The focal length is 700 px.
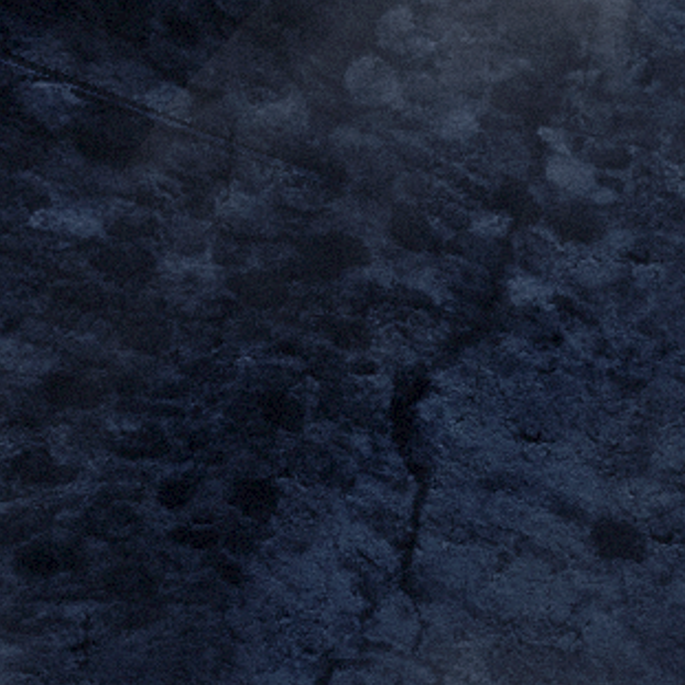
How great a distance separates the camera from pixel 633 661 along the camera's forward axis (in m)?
2.35

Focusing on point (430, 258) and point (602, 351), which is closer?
point (602, 351)

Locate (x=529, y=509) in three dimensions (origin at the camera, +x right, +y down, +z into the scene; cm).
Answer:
(68, 60, 243)

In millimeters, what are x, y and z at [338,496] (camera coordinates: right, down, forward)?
(2, 578, 2654)

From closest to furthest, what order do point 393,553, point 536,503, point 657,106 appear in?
point 657,106
point 536,503
point 393,553

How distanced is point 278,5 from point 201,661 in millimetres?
2412

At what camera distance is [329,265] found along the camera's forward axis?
258 cm

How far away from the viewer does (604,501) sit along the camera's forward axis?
2.34m

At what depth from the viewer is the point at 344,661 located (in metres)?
2.71

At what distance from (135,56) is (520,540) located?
1.99 metres

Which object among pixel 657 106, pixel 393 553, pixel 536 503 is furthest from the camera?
pixel 393 553

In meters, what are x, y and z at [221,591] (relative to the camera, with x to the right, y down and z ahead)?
(-0.45, 0.97, 2.84)

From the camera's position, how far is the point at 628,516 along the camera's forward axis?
2319 mm

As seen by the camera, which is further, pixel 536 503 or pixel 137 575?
pixel 137 575

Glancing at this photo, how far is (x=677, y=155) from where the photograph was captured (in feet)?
7.13

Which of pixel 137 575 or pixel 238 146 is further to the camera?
pixel 137 575

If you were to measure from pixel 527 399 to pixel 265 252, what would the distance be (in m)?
1.04

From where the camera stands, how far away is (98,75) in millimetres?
2228

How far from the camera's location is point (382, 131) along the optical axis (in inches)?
97.3

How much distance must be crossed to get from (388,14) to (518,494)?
170cm

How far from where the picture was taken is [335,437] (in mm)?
2634

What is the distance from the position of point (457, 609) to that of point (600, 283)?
1.30 metres

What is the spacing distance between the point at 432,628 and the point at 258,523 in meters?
0.77
